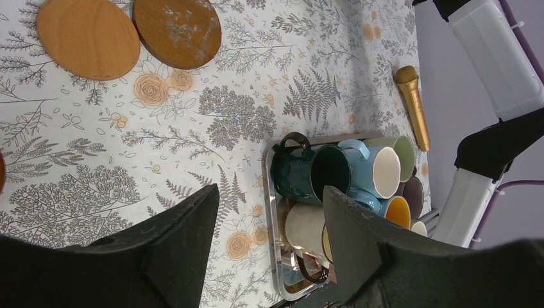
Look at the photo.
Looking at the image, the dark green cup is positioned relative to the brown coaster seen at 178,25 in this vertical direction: down.
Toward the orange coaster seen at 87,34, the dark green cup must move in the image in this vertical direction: up.
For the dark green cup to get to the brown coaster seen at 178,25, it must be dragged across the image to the left.
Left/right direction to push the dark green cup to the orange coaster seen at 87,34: left.
